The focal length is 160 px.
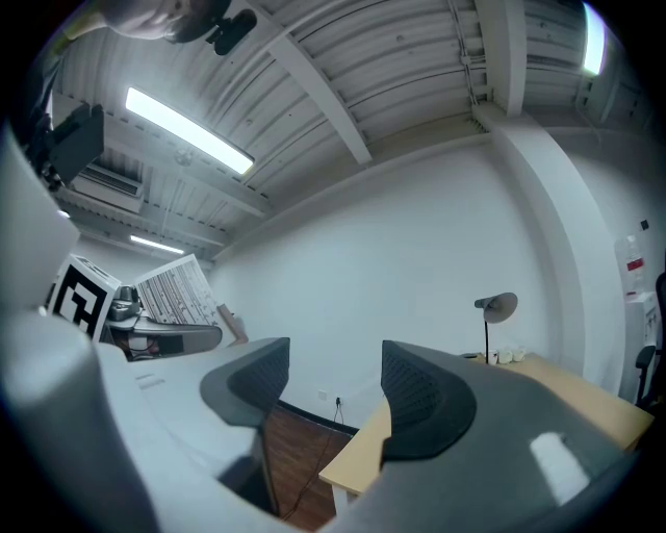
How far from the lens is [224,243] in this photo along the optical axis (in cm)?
335.2

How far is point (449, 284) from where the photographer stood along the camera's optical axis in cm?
98.6

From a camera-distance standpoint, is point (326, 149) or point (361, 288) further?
point (326, 149)

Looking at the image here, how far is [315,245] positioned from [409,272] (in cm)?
104.3

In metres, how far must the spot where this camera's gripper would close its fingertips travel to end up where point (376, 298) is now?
1.236

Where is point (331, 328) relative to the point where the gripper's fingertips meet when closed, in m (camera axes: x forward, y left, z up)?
(1.331, 0.027, -0.548)

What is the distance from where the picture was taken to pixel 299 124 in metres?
1.312

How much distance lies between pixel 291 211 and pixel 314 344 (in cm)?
175.6

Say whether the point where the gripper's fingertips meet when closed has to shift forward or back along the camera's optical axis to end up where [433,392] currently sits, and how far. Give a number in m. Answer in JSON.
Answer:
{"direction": "back", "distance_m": 0.055}

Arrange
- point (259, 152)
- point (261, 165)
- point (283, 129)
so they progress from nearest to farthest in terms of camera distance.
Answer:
point (283, 129)
point (259, 152)
point (261, 165)

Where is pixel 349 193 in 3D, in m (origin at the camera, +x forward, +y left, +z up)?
(1.675, -0.157, 0.805)

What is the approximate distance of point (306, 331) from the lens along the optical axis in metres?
1.591

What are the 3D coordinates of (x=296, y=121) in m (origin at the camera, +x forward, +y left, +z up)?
(1.272, 0.401, 1.482)

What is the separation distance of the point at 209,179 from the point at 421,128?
2.561 metres

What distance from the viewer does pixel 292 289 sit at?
1835mm

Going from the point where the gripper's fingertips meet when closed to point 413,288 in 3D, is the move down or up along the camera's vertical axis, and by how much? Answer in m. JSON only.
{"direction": "down", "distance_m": 0.128}

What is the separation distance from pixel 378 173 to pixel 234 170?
139.8cm

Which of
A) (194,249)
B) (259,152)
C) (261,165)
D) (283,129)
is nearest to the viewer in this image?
(283,129)

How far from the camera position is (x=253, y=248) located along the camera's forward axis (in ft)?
8.640

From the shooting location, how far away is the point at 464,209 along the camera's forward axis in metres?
1.002

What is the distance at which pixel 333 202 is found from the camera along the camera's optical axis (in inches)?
69.95

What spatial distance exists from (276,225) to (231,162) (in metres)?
1.334

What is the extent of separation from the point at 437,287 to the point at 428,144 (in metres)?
1.337

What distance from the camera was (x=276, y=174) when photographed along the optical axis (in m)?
1.944

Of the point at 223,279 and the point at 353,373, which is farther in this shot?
the point at 223,279

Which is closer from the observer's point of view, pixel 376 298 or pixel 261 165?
pixel 376 298

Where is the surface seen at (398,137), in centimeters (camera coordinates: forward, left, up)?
(135.9, -67.4, 136.2)
